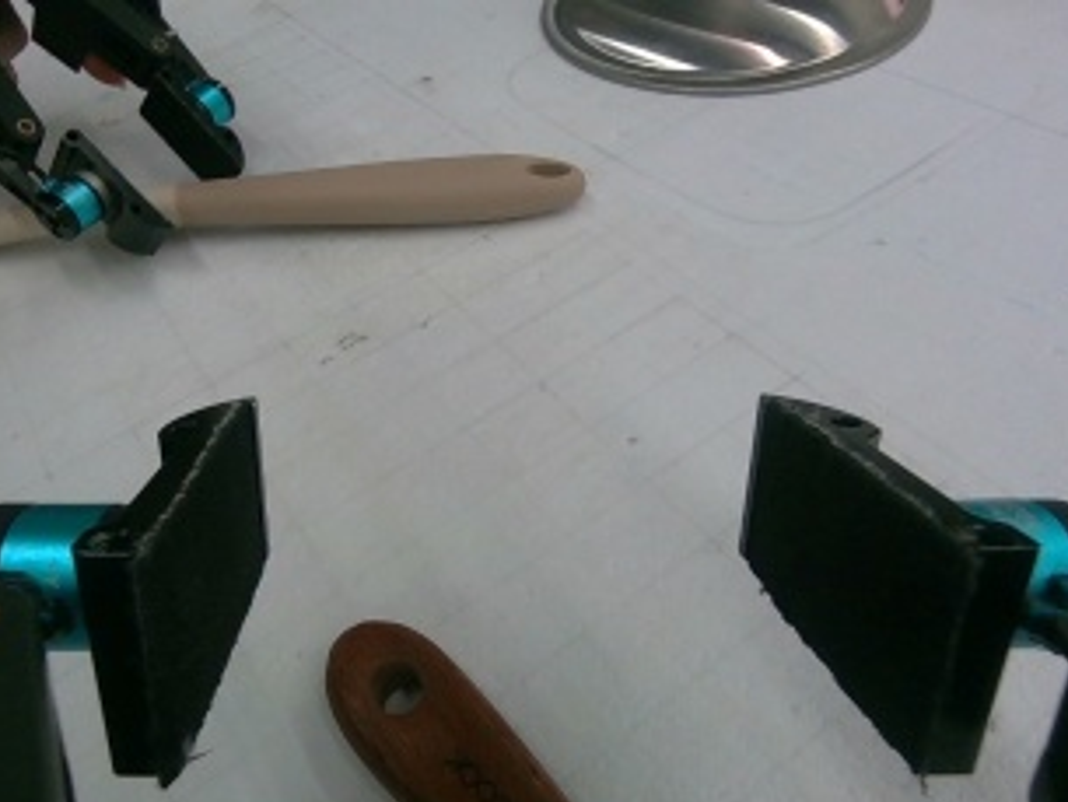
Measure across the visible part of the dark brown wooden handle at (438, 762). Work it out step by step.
Real size ≈ 2.3 cm
Opposite edges: (395, 799), (499, 711)
Size in pixels = sqrt((499 - 395)^2 + (799 - 711)^2) = 136 px
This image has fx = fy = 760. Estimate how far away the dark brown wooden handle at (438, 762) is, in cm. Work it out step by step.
Distance from the camera = focal length * real size / size in pixels = 760 * 2.3 / 136 = 12.9 cm
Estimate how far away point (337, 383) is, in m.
0.21
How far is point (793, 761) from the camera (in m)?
0.13
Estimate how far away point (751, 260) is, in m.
0.21
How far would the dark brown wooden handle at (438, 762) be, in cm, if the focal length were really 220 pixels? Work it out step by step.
Distance from the camera = focal length * real size / size in pixels = 220 * 2.3 / 136 = 3.7 cm
